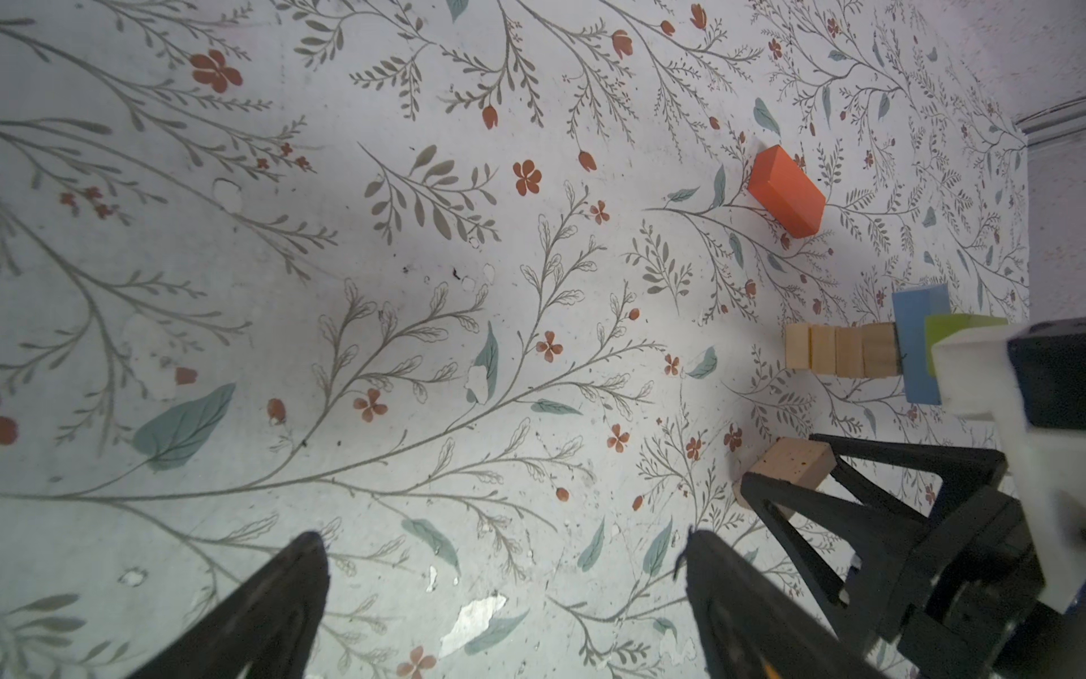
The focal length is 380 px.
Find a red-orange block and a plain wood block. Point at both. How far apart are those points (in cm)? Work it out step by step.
Red-orange block: at (782, 187), depth ≈ 25.6 cm
Plain wood block: at (797, 331), depth ≈ 26.6 cm
Difference in the image plane ≈ 9.2 cm
Depth difference = 26.6 - 25.6 = 1.0 cm
Straight-line distance = √(difference in the image plane² + depth difference²) = √(9.2² + 1.0²) = 9.3 cm
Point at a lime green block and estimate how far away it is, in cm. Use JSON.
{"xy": [940, 323], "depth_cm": 19.6}
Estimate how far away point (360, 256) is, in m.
0.157
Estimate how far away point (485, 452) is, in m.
0.175
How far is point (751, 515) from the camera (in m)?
0.250
